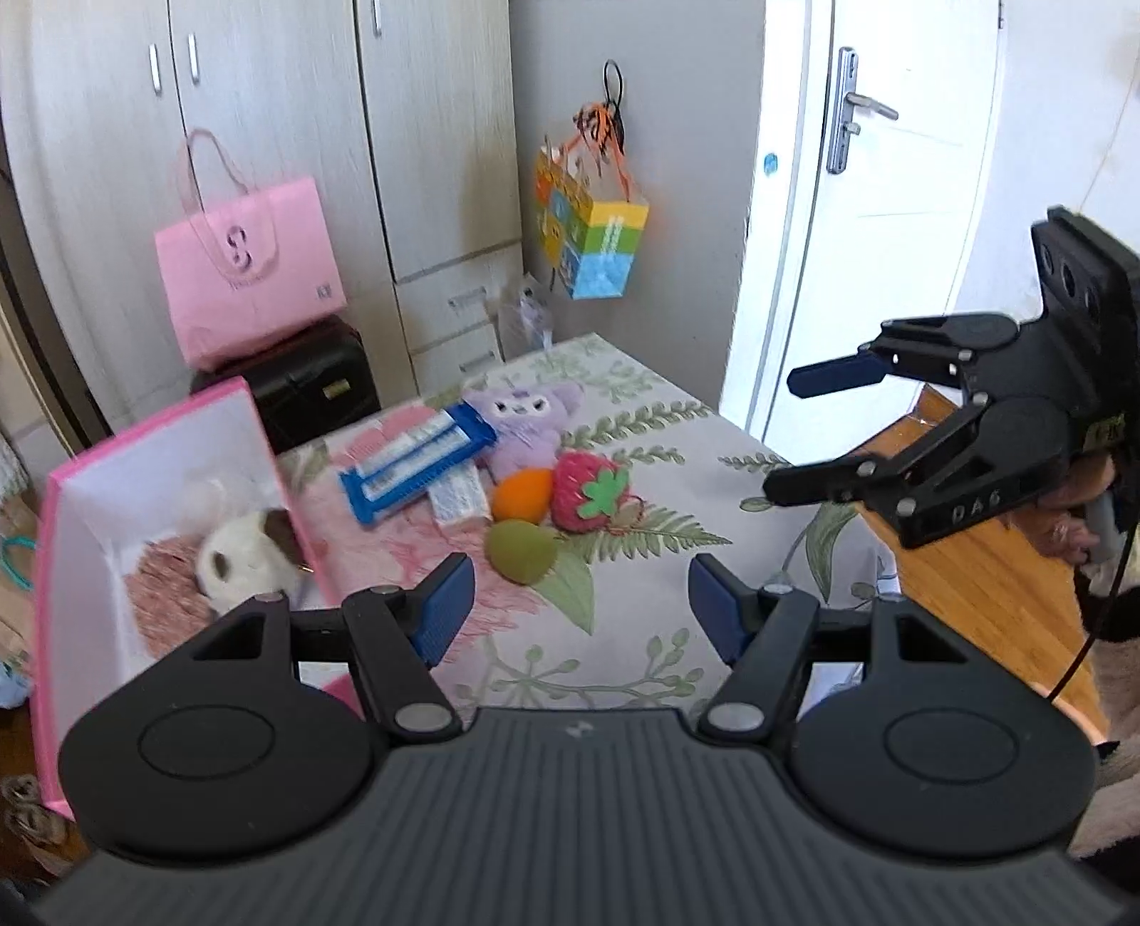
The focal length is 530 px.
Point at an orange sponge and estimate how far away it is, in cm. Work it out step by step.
Position in the image: (520, 496)
Edges: (493, 493), (550, 497)
Size in pixels = sqrt((550 - 493)^2 + (497 - 493)^2) = 57 px
Physical size: about 4.1 cm
Distance = focal length * physical size / size in pixels = 530 * 4.1 / 57 = 38.1 cm
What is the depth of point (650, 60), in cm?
70.4
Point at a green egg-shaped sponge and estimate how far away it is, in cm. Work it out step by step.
Position in the image: (520, 551)
Edges: (485, 541), (553, 562)
Size in pixels = sqrt((553 - 485)^2 + (562 - 541)^2) = 71 px
Physical size: about 4.9 cm
Distance = focal length * physical size / size in pixels = 530 * 4.9 / 71 = 36.6 cm
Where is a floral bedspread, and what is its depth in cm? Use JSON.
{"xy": [607, 631], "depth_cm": 32.8}
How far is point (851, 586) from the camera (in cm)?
34.4
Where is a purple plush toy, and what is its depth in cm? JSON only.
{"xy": [528, 419], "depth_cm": 43.6}
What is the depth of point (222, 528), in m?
0.286
